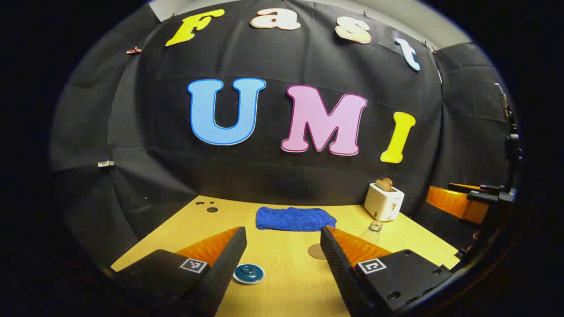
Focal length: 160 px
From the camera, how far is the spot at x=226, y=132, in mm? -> I'd estimate 613 millimeters.
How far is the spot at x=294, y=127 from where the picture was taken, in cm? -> It's 63.0 centimeters away.
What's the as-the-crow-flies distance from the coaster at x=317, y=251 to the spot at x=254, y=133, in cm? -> That's roughly 56.7 centimeters.
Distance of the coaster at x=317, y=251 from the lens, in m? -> Looks like 0.433 meters.
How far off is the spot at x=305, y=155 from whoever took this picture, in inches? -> Around 26.5 inches.
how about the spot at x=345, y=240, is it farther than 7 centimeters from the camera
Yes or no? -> yes
